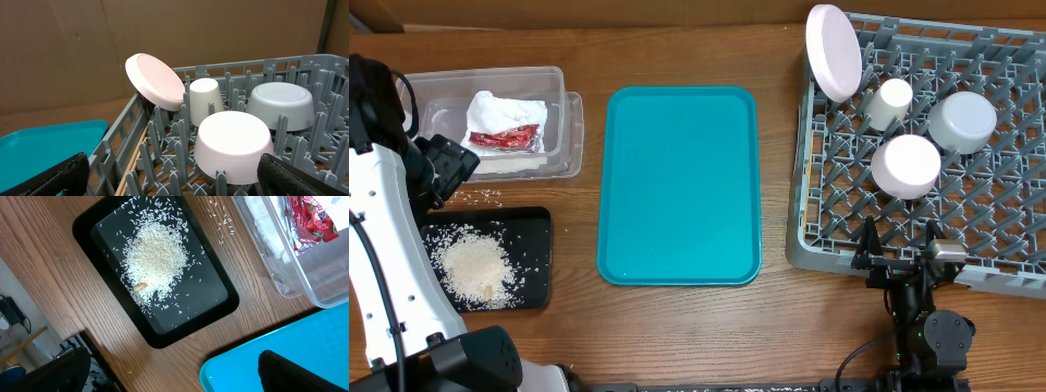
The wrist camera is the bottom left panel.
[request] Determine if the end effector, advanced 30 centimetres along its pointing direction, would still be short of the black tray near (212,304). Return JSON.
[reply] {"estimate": false}
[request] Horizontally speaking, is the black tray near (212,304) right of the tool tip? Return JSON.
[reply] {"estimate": true}
